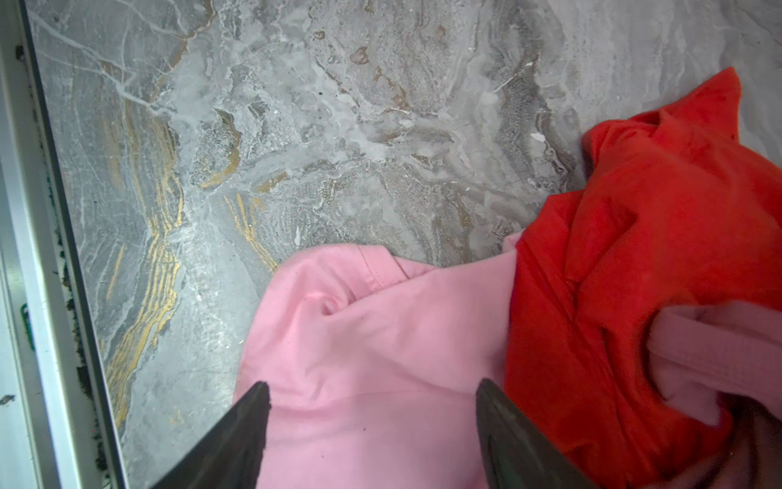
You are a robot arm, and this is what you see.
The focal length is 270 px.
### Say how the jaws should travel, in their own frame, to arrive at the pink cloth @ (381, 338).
Right by 7 millimetres / down by 37 millimetres / forward by 61 millimetres.

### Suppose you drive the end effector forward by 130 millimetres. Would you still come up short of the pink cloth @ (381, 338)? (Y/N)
N.

